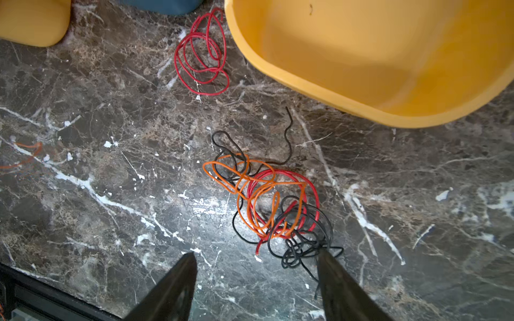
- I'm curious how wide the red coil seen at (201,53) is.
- 0.058 m
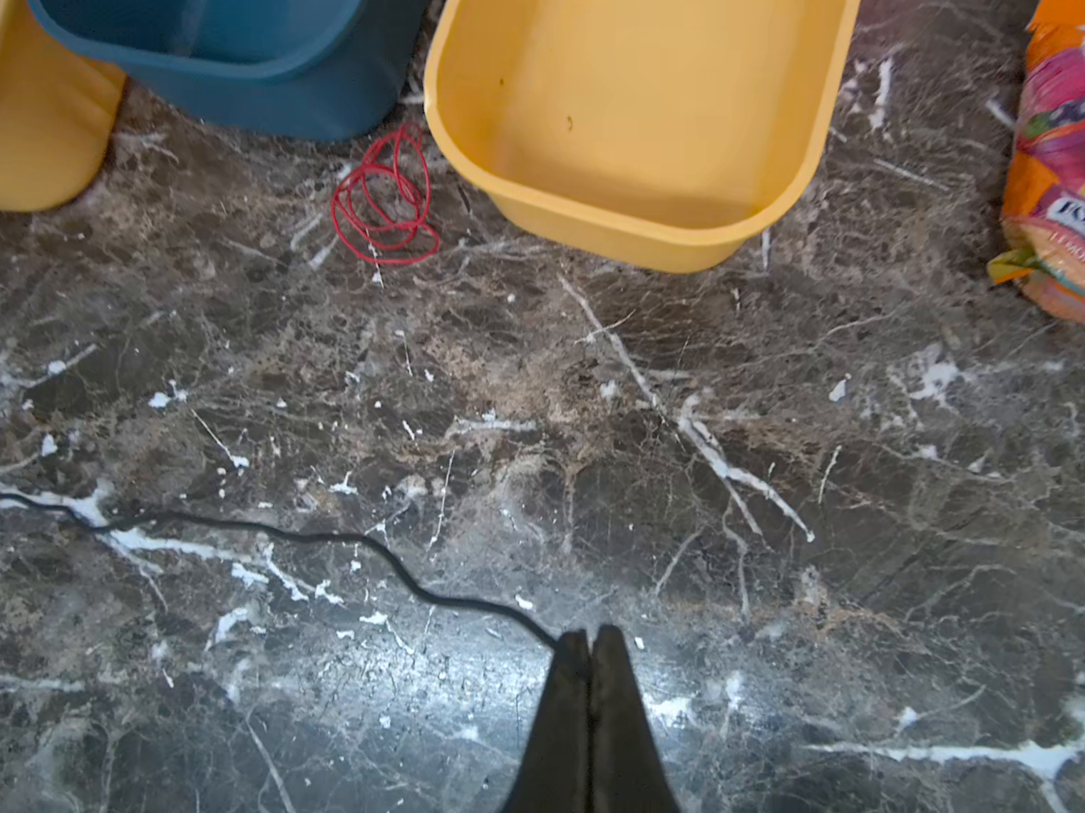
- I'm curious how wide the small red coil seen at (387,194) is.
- 0.056 m
